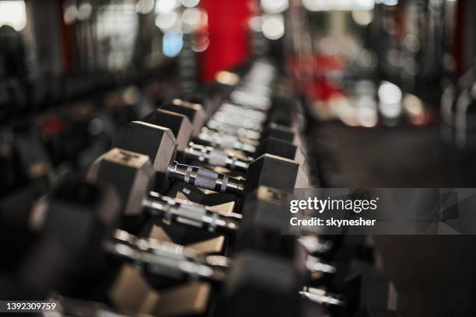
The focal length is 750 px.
How do the hexagonal dumbbell head at [78, 217] and the black dumbbell at [201, 177] compare, which is closer to the camera?

Of the hexagonal dumbbell head at [78, 217] and the black dumbbell at [201, 177], the lower depth value goes to the hexagonal dumbbell head.

Where along the depth axis is pixel [62, 221], counting from the camera? (in metres)

From the lens, pixel [62, 221] is about 0.948 m away.

Checking: how far is pixel [153, 222] from my camera right now? (in metres)

The distance from the camera to pixel [153, 222] comes out to 1.165 m.

In this picture, how far from the camera is pixel [89, 263]? (in metres)

Relative to the camera, pixel [89, 263] sits at a depth of 0.957 m.

distance camera pixel [87, 254]
(in metres)

From where the picture was taken, pixel [87, 254] is about 0.947 m away.

How much is the distance from the black dumbbell at [201, 177] to the hexagonal dumbbell head at [78, 217]? (in metres)

In the real scene, the black dumbbell at [201, 177] and the hexagonal dumbbell head at [78, 217] are separated by 0.378 m, point to point.

Using depth, how far is pixel [87, 254] from pixel [62, 221]? (in metres)

Pixel [62, 221] lies at a distance from pixel [87, 254] of about 0.053 m.

